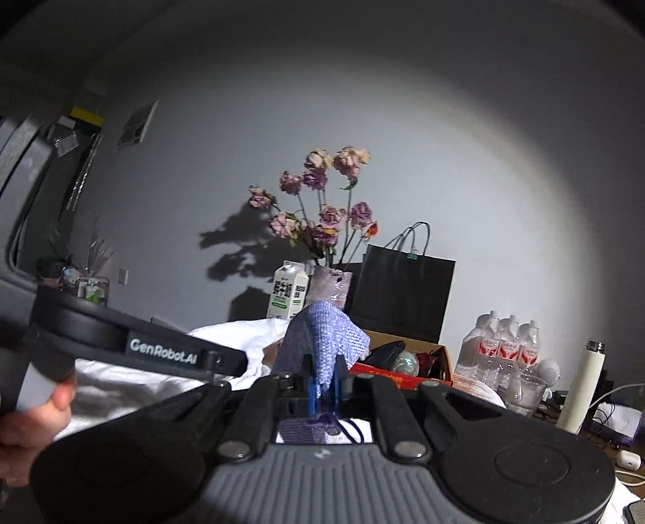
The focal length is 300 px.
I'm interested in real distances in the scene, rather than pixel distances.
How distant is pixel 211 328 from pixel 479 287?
2.359 feet

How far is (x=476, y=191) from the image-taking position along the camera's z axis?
0.80 meters

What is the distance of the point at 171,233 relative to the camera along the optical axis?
1311 millimetres

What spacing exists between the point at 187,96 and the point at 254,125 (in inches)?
28.28

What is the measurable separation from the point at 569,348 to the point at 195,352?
3.160 ft

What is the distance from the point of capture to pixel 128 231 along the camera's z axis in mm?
1490

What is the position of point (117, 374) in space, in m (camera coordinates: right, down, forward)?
(-0.301, 0.122, 0.348)

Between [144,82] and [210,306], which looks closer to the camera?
[210,306]

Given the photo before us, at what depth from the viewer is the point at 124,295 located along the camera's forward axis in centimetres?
147.1

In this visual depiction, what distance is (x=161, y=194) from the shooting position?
4.501 feet

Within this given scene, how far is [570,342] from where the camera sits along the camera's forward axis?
0.66m

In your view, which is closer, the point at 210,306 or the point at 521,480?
the point at 521,480

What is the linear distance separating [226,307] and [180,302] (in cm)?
29.1

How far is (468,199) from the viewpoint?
0.81 m

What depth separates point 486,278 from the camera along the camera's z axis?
78.2 centimetres

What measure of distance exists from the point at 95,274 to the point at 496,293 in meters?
2.28

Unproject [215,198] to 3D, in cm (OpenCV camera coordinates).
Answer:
(-47.4, -40.4, 120.4)

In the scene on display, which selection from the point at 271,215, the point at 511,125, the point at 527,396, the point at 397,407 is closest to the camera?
the point at 397,407

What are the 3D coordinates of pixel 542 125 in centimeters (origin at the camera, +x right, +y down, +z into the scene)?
(74.0, -56.1, 69.8)

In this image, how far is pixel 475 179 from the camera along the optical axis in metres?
0.80

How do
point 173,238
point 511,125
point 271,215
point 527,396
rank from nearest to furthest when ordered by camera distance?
point 527,396
point 511,125
point 271,215
point 173,238

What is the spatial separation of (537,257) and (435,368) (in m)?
0.48

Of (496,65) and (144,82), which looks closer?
(496,65)
